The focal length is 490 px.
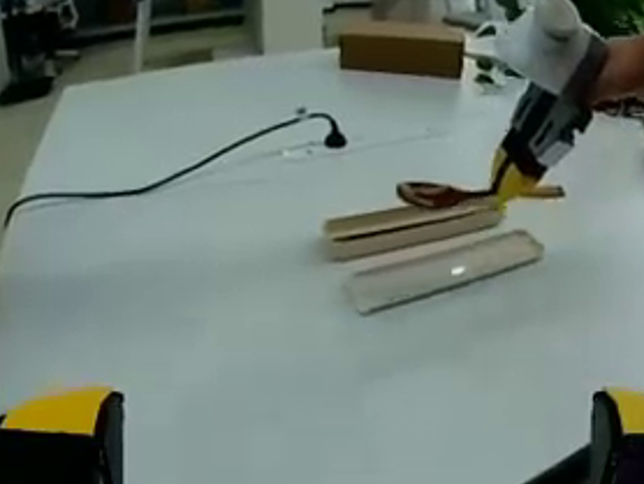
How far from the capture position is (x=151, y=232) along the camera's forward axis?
2.008ft

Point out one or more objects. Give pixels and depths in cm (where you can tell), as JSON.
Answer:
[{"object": "cardboard box", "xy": [397, 54], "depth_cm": 108.5}, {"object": "lid", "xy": [443, 272], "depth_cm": 53.2}, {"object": "spoon", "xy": [438, 193]}]

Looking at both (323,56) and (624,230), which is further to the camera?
(323,56)

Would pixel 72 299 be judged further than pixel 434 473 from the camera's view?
Yes

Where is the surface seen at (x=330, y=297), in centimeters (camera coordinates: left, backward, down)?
(-0.8, -51.3, 5.8)

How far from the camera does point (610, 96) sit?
0.346m

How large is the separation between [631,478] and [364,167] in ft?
2.230

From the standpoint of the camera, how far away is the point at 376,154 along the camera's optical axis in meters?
0.770

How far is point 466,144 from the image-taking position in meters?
0.788

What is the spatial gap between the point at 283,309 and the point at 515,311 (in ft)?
0.782

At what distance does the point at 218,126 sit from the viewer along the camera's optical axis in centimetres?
87.5

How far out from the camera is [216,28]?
4.852 metres

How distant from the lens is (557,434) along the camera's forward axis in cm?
35.6

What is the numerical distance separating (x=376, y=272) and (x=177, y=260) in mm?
233

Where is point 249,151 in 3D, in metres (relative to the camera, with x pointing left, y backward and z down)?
(0.121, -0.786, -0.145)

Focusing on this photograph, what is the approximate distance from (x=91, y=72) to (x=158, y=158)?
390.6 cm

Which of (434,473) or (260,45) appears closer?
(434,473)

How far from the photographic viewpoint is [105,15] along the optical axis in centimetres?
508.7
